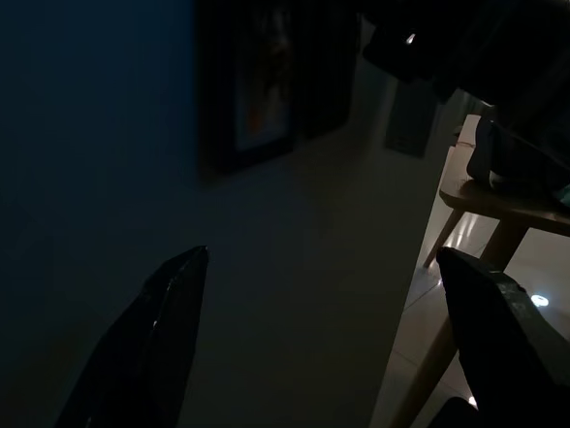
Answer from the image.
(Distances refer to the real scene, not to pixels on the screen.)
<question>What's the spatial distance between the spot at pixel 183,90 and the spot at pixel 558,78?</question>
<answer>I get 15.0 cm.</answer>
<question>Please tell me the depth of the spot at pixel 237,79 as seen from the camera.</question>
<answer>The spot at pixel 237,79 sits about 18.3 cm away.</answer>
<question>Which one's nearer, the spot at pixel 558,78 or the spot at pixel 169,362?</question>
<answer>the spot at pixel 169,362</answer>
